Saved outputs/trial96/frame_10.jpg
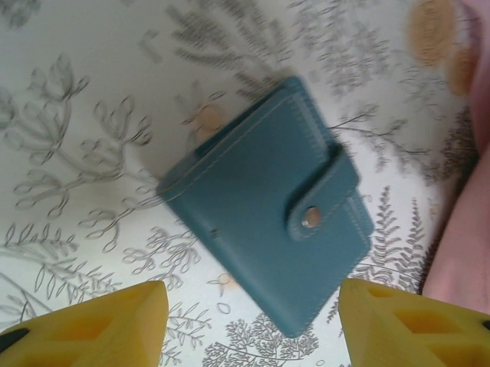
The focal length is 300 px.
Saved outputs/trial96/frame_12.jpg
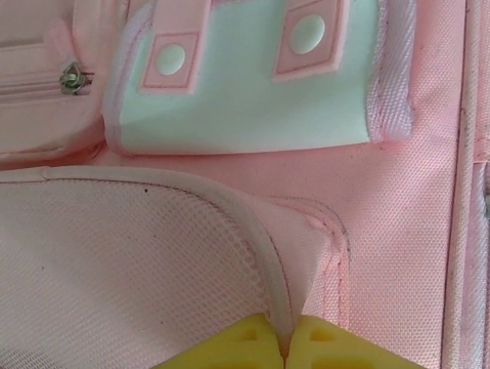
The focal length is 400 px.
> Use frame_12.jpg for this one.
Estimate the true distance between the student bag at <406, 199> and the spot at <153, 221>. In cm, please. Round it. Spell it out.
Seven centimetres
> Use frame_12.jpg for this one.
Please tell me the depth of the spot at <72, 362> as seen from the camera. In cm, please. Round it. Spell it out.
Twelve centimetres
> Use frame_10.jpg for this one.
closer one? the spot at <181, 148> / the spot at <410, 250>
The spot at <181, 148>
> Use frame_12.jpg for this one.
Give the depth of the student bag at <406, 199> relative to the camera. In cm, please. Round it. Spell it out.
Twelve centimetres
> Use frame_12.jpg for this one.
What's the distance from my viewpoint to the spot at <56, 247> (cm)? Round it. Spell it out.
Twelve centimetres
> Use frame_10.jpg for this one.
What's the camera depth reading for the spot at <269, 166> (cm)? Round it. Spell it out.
Twelve centimetres
